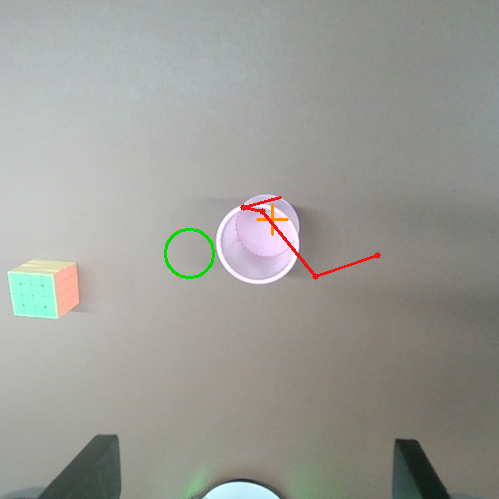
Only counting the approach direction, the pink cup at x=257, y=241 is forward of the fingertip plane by 44 cm.
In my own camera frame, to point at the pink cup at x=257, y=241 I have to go up.
